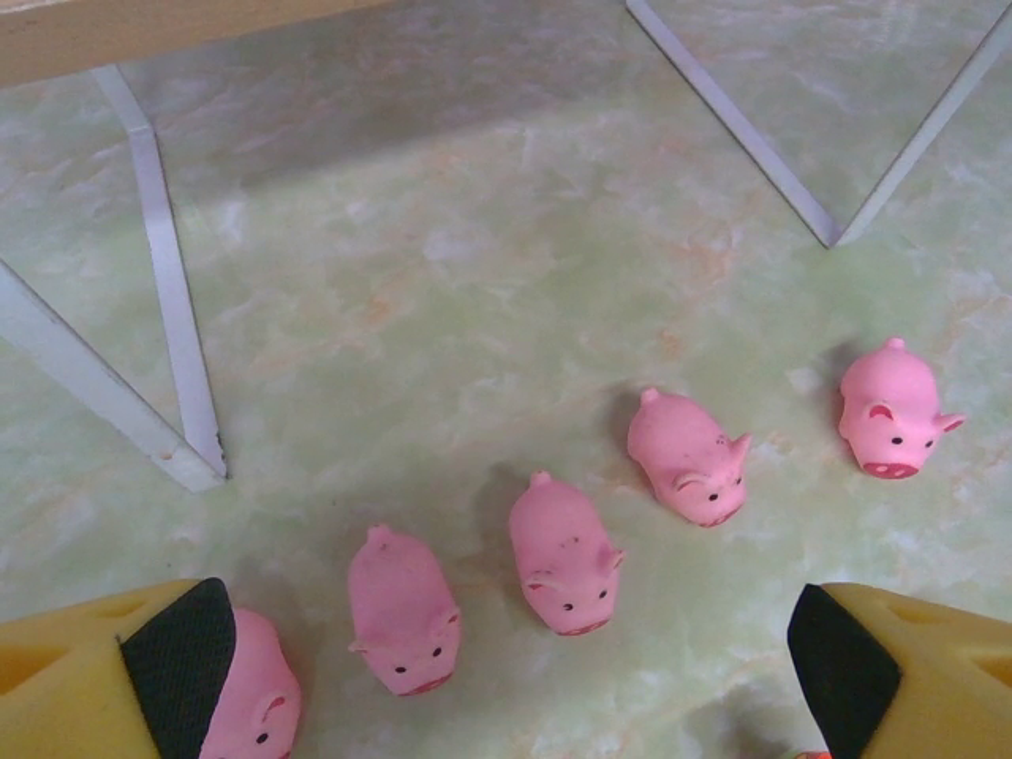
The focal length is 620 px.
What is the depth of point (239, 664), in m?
0.173
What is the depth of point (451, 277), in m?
0.270
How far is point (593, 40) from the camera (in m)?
0.352
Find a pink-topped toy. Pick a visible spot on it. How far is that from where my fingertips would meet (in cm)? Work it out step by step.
Where the fingertips would meet: at (513, 573), depth ~ 9.5 cm
Pink-topped toy: at (894, 426), depth ~ 21.2 cm
Forward = object depth - fingertip depth = 21.2 - 9.5 = 11.7 cm
Right of the fingertips ~ 13.3 cm
Down from the fingertips ~ -1.4 cm
Total distance = sqrt(forward**2 + right**2 + down**2) = sqrt(11.7**2 + 13.3**2 + (-1.4)**2) = 17.8 cm
